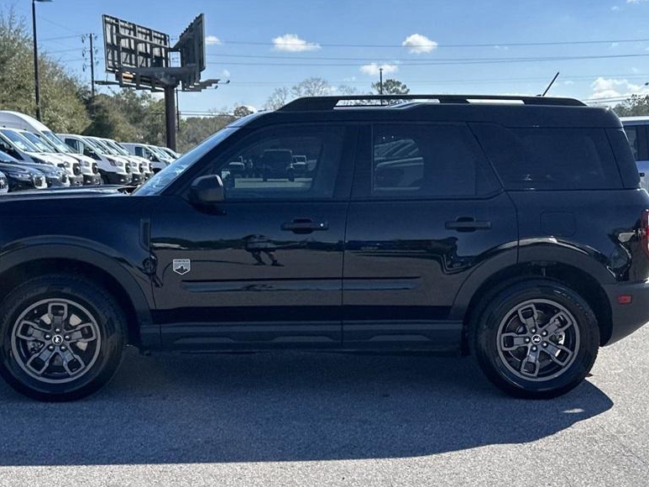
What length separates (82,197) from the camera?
14.8ft

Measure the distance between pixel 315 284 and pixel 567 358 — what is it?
5.81 feet

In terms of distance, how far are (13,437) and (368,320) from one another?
2252 millimetres

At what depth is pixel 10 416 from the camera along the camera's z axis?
4.24 m

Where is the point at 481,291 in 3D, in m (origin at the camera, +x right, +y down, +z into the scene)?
(1.05, 0.32, 4.71)

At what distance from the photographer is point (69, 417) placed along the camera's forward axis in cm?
424

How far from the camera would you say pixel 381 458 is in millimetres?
3792

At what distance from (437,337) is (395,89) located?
177ft

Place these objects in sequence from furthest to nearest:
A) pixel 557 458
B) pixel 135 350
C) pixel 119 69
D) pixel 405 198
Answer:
pixel 119 69
pixel 135 350
pixel 405 198
pixel 557 458

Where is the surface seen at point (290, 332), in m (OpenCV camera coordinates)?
(-0.22, 0.58, 4.52)

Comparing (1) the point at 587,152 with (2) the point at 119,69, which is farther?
(2) the point at 119,69

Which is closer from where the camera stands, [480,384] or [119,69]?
[480,384]

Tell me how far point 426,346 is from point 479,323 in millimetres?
386

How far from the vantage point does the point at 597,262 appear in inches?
184

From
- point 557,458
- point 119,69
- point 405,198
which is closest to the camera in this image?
point 557,458

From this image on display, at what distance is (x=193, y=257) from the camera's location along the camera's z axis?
4.40 m

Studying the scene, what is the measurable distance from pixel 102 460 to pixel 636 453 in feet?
9.54

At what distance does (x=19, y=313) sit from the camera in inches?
173

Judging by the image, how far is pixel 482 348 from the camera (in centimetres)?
465

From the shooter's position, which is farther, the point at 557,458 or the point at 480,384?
the point at 480,384

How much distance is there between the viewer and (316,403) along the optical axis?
4595 millimetres

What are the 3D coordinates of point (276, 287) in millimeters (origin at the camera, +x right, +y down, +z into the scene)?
(-307, 282, 4458)

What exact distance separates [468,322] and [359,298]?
788mm
